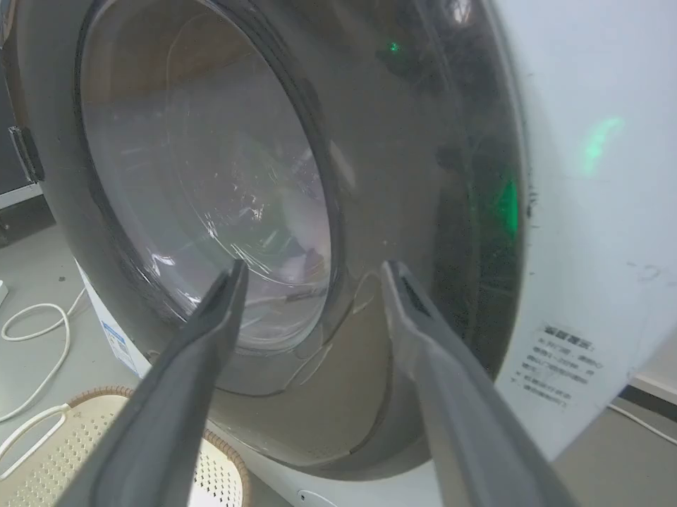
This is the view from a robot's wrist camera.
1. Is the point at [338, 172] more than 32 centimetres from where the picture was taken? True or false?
False.
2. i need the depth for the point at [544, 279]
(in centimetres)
16.6 centimetres.
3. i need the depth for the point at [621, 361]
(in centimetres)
16.5 centimetres.
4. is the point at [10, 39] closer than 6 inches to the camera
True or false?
False.
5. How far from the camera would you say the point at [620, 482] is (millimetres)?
598 millimetres.
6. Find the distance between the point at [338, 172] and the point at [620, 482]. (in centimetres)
77.4 centimetres.
